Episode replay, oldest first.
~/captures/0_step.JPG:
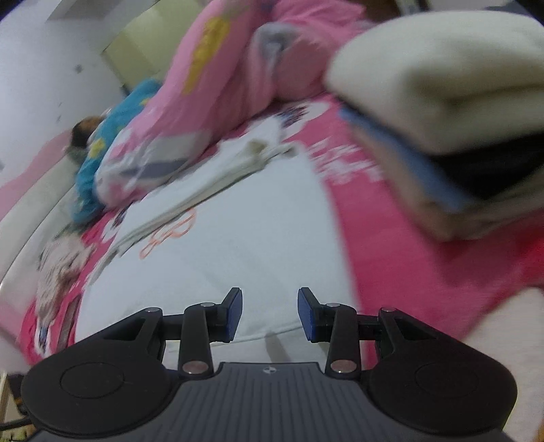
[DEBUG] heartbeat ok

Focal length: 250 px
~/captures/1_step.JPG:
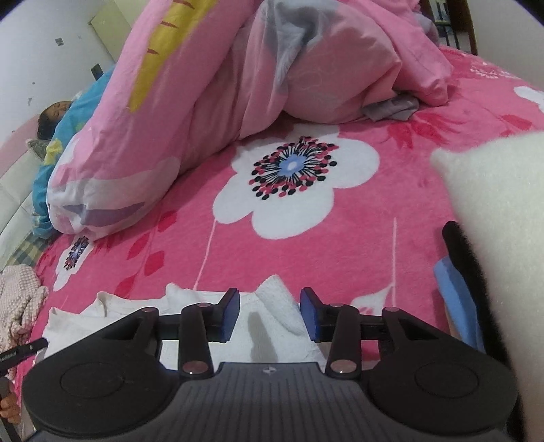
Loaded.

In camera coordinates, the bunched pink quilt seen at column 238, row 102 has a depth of 14.4 inches.
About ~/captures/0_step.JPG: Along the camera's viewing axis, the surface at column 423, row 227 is 6.6 inches out.
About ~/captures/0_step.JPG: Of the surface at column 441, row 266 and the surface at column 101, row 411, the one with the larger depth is the surface at column 441, row 266.
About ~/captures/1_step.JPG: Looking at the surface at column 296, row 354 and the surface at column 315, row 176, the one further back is the surface at column 315, row 176.
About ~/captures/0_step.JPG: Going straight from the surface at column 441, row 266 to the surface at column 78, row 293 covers 26.1 inches.
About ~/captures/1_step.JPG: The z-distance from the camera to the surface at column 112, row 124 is 10.8 inches.
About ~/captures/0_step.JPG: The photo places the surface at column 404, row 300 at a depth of 5.6 inches.
